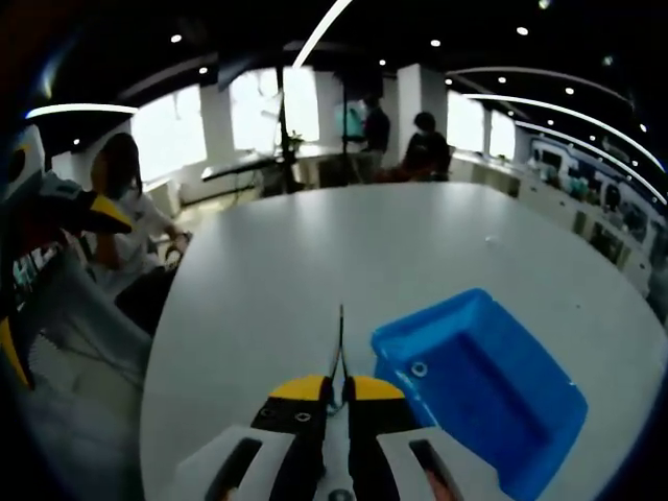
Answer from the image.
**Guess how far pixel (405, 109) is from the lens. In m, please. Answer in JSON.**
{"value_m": 3.07}

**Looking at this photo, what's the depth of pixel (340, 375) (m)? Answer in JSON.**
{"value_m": 0.18}

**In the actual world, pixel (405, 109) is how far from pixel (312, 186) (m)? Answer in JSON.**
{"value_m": 2.36}

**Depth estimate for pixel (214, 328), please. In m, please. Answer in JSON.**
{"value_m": 0.22}

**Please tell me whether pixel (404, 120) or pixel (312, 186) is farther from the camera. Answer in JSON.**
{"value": "pixel (404, 120)"}

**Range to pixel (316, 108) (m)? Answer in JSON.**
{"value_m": 3.46}

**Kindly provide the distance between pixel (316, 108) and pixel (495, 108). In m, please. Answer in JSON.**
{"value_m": 4.60}

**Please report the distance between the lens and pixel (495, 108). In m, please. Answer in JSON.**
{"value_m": 3.47}

